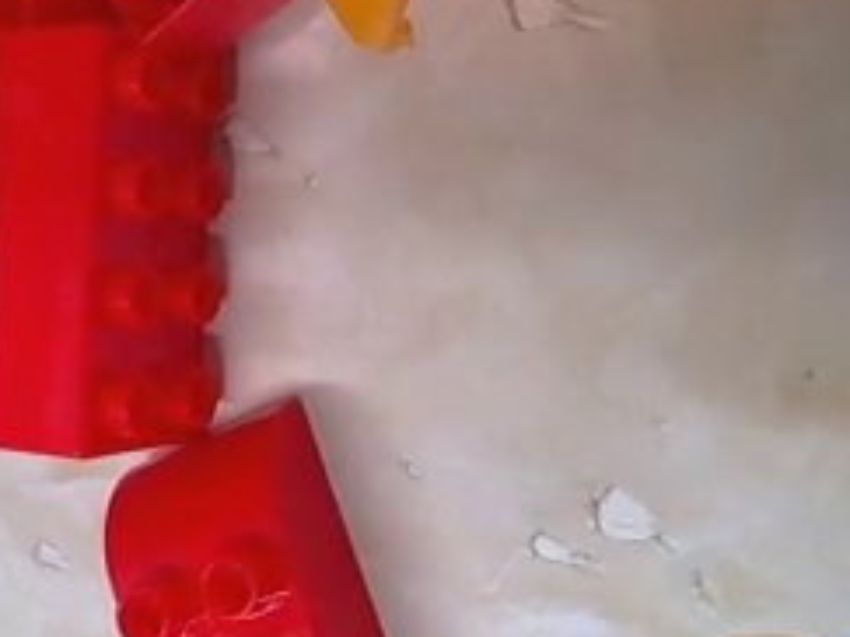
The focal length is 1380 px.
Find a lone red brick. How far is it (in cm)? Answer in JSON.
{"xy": [250, 593], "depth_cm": 19.3}
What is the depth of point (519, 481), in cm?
19.6
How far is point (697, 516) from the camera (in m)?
0.18
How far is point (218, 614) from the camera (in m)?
0.19
